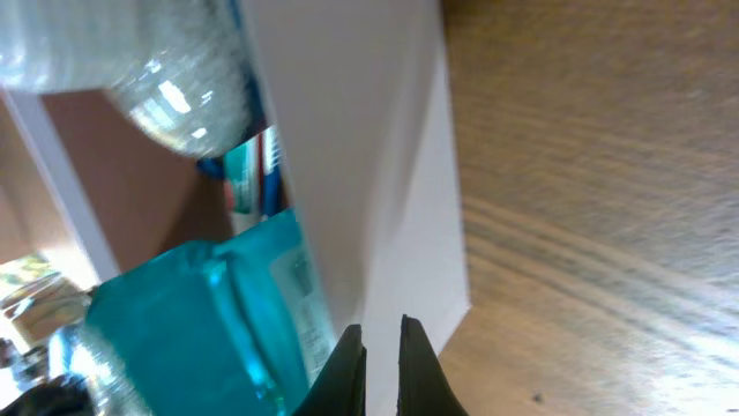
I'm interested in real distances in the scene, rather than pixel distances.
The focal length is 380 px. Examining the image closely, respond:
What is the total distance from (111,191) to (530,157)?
24.6 centimetres

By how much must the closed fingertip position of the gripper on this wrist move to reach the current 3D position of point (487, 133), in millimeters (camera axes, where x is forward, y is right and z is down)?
(55, 49, -64)

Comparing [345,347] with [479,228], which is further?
[479,228]

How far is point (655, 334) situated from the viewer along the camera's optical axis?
0.141 meters

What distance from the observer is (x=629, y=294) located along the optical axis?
0.141 meters

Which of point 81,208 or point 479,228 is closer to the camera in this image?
point 479,228

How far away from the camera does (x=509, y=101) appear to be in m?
0.140

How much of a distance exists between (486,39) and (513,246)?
0.277ft

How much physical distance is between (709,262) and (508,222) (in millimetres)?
65

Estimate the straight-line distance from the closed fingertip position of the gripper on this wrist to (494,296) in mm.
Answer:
102

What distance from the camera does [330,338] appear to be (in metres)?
0.107

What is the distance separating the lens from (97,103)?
221mm

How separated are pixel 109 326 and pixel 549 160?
145mm

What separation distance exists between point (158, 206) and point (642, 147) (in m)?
0.278

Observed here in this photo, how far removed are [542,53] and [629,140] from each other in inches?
1.62

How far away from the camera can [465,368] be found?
0.204m

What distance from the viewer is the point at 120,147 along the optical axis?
238 mm

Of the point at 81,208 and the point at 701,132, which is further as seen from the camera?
the point at 81,208

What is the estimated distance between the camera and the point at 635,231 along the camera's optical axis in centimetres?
13.2

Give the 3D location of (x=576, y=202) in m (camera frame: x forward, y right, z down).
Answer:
(0.140, 0.079, -0.001)

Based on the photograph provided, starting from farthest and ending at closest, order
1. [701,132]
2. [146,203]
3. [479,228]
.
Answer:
1. [146,203]
2. [479,228]
3. [701,132]

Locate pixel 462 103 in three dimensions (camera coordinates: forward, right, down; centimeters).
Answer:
(15.1, 3.9, -4.2)

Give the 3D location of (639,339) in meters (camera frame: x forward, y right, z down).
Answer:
(0.145, 0.107, 0.052)

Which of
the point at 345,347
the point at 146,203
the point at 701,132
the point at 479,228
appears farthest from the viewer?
the point at 146,203

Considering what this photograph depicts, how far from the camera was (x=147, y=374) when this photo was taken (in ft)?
0.274

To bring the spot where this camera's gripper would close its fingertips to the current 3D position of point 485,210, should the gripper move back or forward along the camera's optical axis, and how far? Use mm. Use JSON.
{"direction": "forward", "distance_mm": 68}

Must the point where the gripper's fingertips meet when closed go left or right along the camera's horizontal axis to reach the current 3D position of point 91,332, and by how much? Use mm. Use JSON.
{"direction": "left", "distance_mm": 59}
